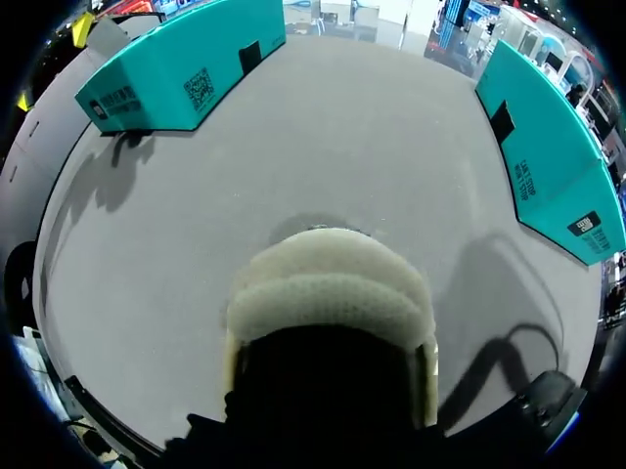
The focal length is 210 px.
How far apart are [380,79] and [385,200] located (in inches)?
8.12

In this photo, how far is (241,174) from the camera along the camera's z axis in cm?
17.5

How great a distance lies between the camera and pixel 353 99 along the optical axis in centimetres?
21.4

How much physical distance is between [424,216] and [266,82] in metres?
0.26

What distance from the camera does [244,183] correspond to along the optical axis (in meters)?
0.17

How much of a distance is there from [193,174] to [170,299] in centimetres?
12.1

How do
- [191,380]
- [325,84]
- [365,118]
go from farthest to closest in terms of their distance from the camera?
[325,84] → [365,118] → [191,380]

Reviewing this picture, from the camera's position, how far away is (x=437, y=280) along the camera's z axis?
5.49 inches

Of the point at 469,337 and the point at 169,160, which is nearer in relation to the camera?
the point at 469,337

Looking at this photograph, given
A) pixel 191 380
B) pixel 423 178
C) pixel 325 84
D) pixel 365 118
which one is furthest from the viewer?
pixel 325 84

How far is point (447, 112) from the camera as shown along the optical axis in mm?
213

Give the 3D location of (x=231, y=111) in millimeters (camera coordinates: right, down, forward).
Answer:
(-105, -138, 210)

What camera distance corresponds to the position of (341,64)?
0.25 m

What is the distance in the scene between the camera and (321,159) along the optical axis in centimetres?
17.9

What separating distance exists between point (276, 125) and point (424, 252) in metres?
0.19

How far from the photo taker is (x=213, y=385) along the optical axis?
11.1cm

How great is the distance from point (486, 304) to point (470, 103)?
1.030 ft

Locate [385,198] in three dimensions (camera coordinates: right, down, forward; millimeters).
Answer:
(56, -22, 165)

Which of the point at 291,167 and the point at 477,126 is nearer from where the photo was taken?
the point at 291,167

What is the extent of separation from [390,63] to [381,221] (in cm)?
30.8

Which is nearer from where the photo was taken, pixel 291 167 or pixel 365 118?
pixel 291 167

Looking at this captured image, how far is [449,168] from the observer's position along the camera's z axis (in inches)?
6.99

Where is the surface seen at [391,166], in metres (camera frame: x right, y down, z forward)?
(0.068, -0.054, 0.176)
